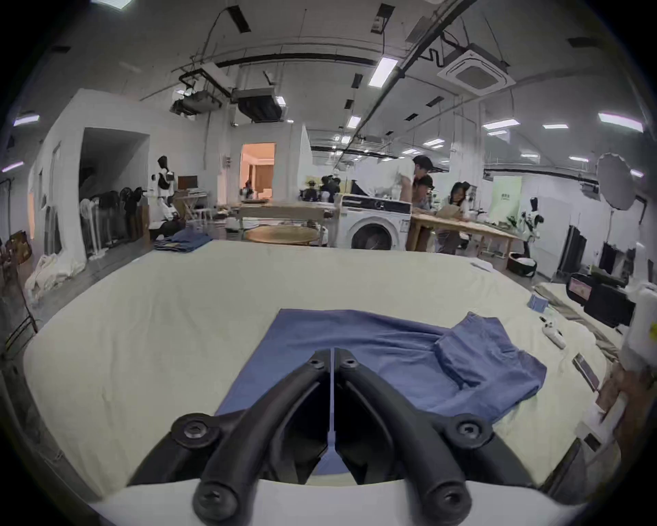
Prompt: How much more depth does the spot at pixel x=422, y=232 have than the spot at pixel x=264, y=205, in meters? Digits only.
Response: 0.79

Prompt: what is distance of the spot at pixel x=475, y=218 to the camera
Use meters. Digits only.
Response: 3.56

Prompt: What is the depth value of the spot at pixel x=405, y=199, in meters? Digits only.
Response: 1.84

Prompt: Measure the spot at pixel x=422, y=232 to the spot at pixel x=265, y=347, straight line. Use meters. Digits only.
Response: 2.38

